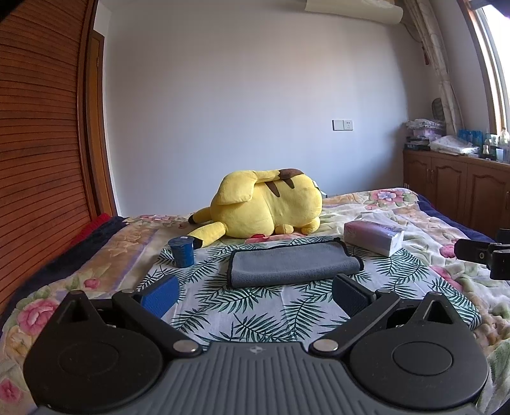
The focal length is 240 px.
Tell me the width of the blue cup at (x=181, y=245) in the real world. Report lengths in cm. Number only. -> 5.6
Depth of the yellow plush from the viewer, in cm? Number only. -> 79.1
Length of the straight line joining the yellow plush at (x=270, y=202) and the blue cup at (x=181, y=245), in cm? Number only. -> 34.5
